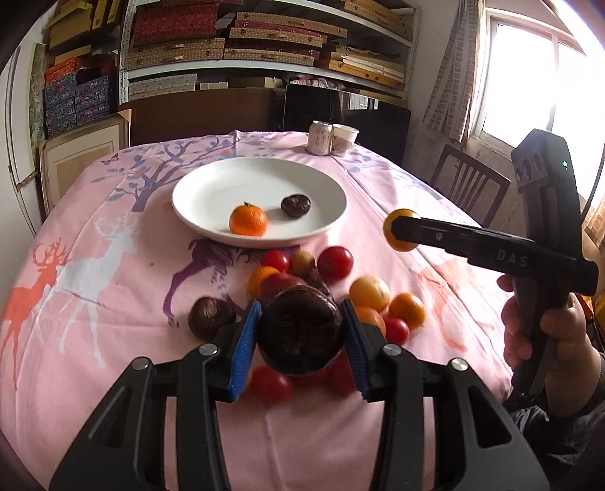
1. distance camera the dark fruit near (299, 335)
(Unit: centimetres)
Roughly 10.0 cm.
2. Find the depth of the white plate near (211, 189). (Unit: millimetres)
Approximately 357 mm.
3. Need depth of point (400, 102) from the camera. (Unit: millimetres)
Close to 1377 mm.
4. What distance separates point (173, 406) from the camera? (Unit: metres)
Its depth is about 0.125 m.
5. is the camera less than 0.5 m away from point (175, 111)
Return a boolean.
False
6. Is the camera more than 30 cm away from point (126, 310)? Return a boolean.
False
